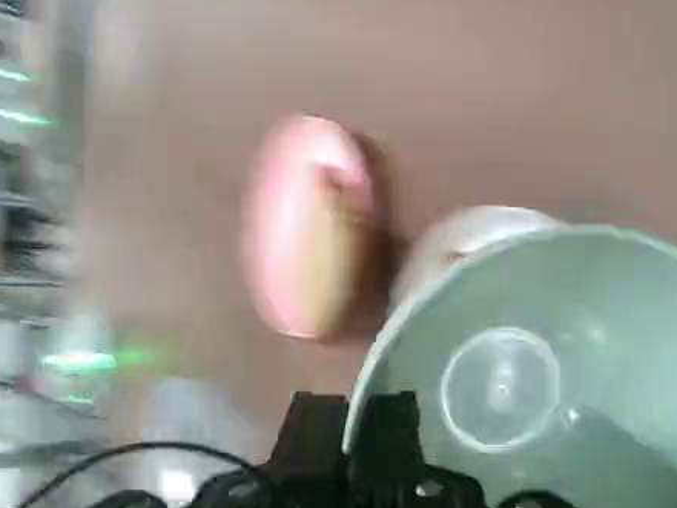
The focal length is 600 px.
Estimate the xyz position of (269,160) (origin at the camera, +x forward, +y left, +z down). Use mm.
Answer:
(700, 79, -109)

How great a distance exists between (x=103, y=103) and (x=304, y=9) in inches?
47.55

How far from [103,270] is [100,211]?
0.558 ft

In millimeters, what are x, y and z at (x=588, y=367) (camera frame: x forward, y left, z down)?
(178, -77, 35)

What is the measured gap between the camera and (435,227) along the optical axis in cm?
43.5

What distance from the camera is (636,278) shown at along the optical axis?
151 millimetres

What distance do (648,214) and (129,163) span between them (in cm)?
124.0

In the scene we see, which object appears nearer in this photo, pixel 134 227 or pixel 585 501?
pixel 585 501

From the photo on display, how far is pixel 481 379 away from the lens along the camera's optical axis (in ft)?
0.607

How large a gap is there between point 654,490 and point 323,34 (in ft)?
1.762

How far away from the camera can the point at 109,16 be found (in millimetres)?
1660

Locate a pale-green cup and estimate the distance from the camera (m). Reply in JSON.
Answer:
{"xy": [588, 393], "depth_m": 0.180}

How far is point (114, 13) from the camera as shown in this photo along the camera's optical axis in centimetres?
159.5

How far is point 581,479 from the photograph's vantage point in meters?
0.174

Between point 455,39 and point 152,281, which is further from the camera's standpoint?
point 152,281

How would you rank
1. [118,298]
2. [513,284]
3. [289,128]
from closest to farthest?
[513,284], [289,128], [118,298]

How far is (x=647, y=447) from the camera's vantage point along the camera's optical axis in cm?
16.5

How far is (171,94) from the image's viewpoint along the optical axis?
1074mm
